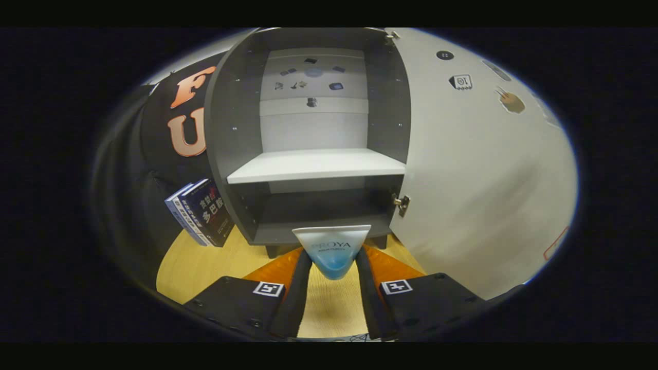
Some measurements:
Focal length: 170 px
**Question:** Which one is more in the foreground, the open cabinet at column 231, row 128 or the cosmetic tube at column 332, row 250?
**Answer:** The cosmetic tube.

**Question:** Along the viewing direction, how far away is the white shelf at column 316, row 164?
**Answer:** 35.5 centimetres.

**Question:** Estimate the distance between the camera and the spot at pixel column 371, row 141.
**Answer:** 53.6 centimetres.

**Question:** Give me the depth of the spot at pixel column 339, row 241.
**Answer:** 12.2 centimetres.

